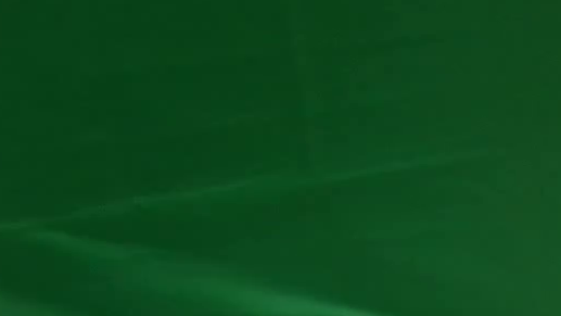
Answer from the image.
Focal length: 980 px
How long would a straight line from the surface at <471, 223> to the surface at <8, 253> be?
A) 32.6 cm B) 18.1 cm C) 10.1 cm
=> A
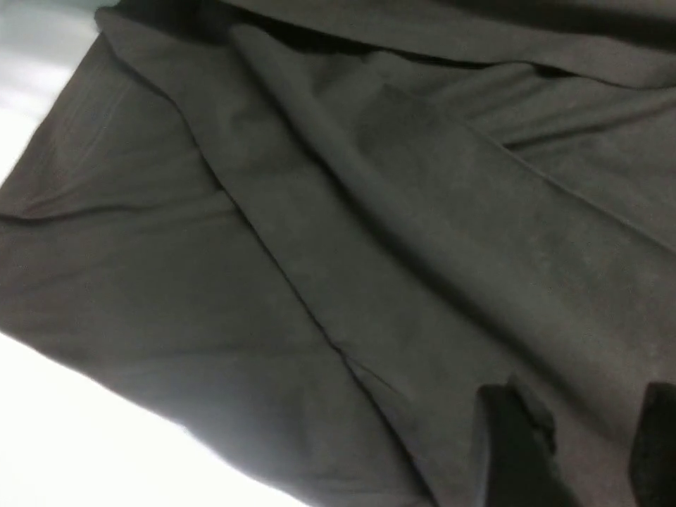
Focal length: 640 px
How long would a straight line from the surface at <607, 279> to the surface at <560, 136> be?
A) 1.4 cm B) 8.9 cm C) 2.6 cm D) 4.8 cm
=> B
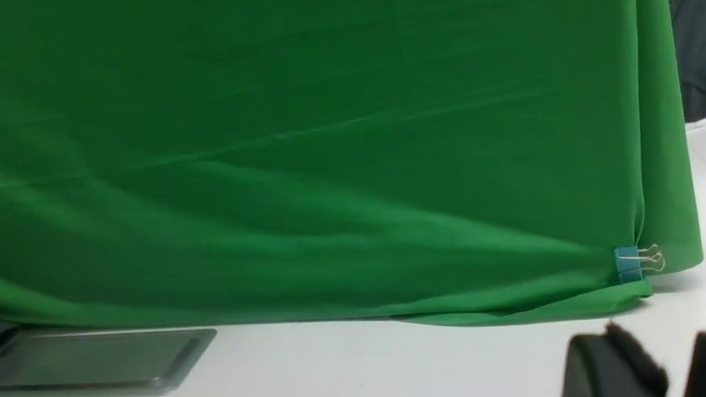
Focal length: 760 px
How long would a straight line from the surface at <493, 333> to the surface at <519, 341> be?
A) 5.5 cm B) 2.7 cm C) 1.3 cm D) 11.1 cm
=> B
